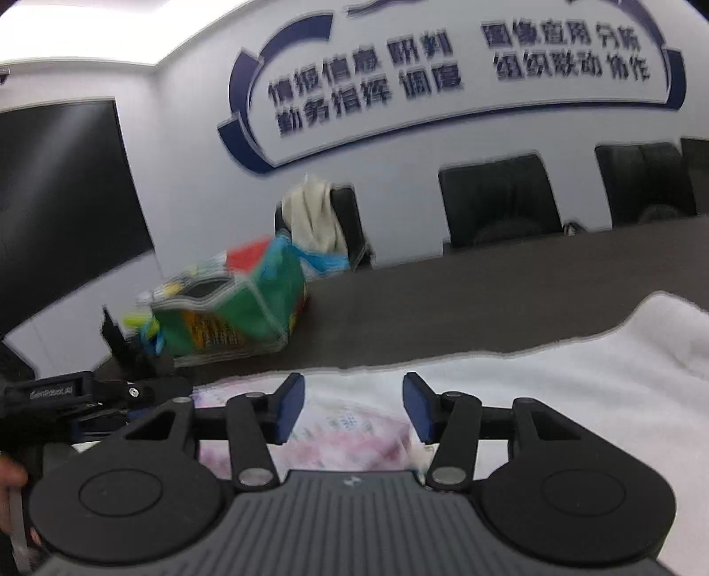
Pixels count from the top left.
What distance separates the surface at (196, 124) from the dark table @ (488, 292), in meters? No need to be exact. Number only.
2.84
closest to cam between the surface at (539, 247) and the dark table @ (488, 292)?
dark table @ (488, 292)
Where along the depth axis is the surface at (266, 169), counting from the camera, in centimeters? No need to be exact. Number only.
235
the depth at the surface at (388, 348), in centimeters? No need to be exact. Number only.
45
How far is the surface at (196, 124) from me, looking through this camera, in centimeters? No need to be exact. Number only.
231
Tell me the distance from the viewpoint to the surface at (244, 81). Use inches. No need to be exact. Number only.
82
